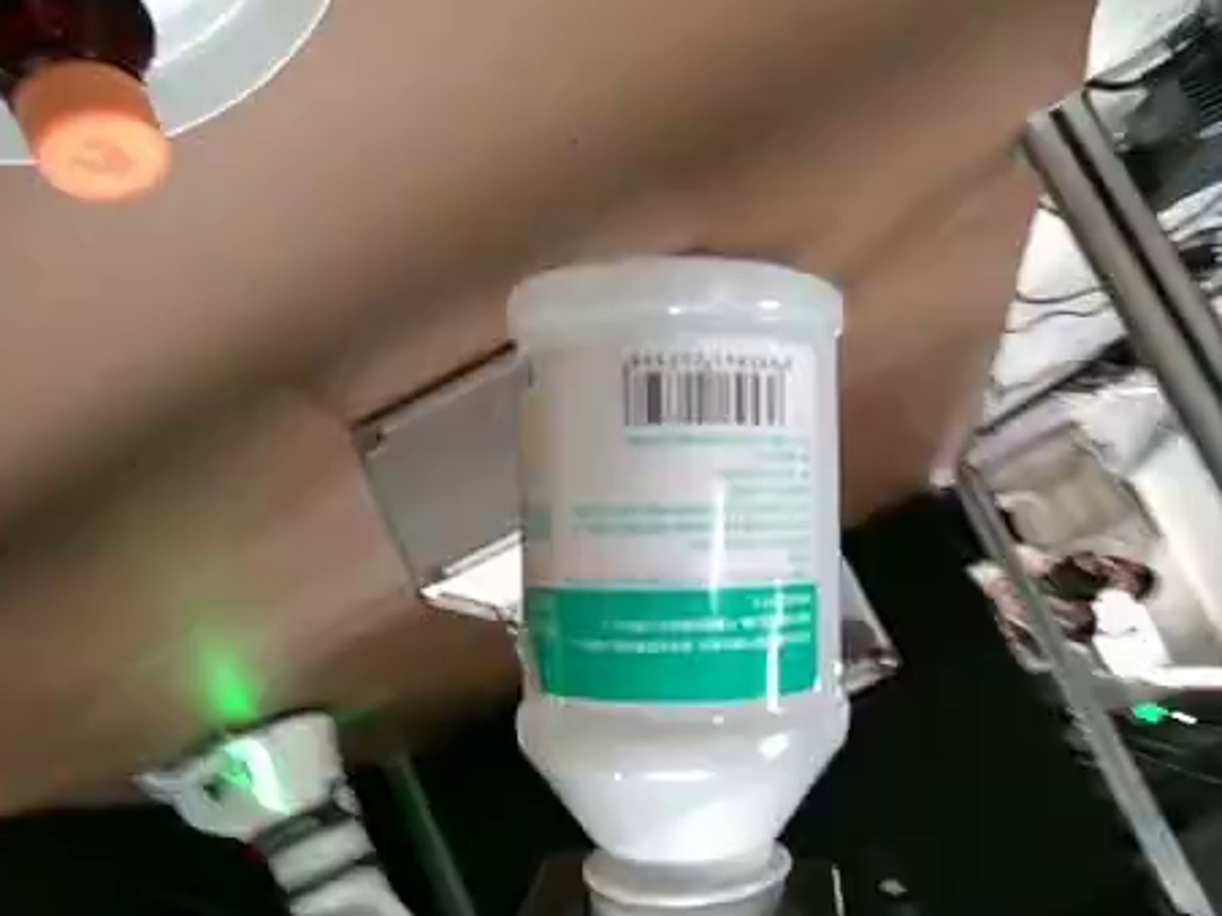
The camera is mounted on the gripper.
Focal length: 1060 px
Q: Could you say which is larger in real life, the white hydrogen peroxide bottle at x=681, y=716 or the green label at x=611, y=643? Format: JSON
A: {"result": "white hydrogen peroxide bottle"}
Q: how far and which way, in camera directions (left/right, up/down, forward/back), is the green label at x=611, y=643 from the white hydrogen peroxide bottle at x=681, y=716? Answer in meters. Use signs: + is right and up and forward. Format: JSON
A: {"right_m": -0.008, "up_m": 0.009, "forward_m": 0.000}
